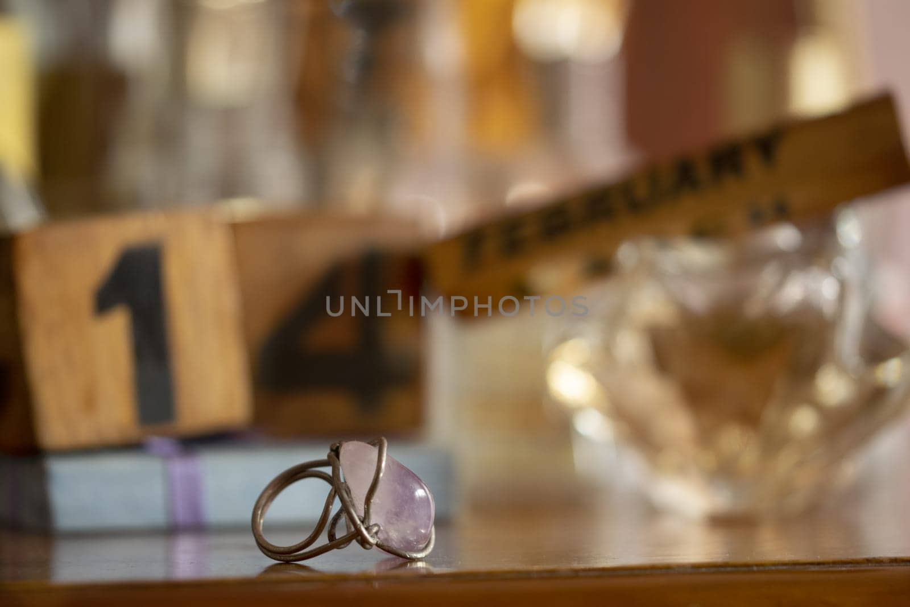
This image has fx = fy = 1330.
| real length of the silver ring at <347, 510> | 30 millimetres |
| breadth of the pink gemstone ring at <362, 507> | 18 millimetres |
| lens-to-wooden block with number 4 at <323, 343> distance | 314 millimetres |
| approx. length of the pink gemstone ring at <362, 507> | 30 millimetres |
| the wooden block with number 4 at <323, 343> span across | 54 millimetres |
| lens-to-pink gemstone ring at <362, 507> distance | 222 millimetres |
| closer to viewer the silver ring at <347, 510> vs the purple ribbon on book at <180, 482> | The silver ring |
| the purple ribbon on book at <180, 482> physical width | 7 millimetres |
